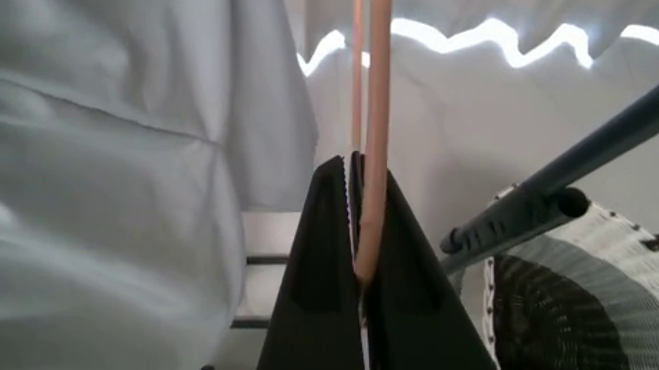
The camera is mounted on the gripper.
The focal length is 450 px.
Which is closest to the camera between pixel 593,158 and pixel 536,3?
Between pixel 536,3 and pixel 593,158, the nearer to the camera turns out to be pixel 593,158.

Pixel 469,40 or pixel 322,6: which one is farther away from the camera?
Between pixel 469,40 and pixel 322,6, the more distant from the lens is pixel 469,40.

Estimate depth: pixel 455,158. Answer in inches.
Pixel 455,158 sits 48.0 inches from the camera.

